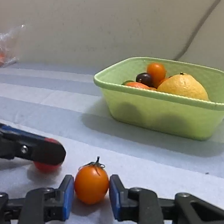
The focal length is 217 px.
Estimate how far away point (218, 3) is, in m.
0.331
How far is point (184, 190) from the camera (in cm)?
16.7
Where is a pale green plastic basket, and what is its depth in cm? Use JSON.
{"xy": [168, 117], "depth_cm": 22.4}
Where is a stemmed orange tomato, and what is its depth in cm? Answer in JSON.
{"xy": [91, 185], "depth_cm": 13.6}
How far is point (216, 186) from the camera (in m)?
0.165
